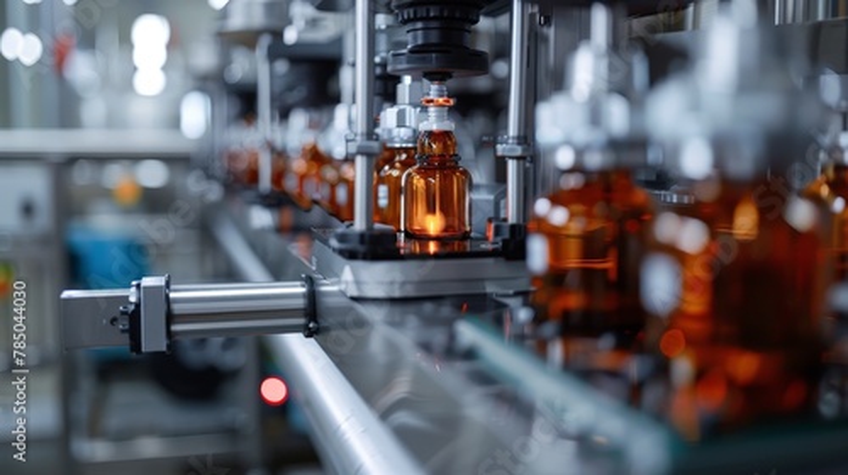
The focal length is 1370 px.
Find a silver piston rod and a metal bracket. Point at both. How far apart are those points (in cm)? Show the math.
Silver piston rod: at (184, 311), depth: about 74.6 cm
Metal bracket: at (153, 312), depth: about 73.5 cm
Offset in the image plane: about 1.4 cm
Depth offset = 74.6 - 73.5 = 1.1 cm
Straight-line distance = sqrt(offset in the image plane^2 + depth offset^2) = sqrt(1.4^2 + 1.1^2) = 1.8 cm
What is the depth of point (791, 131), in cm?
52.8
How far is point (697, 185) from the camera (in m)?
0.568
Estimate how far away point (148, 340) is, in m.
0.738
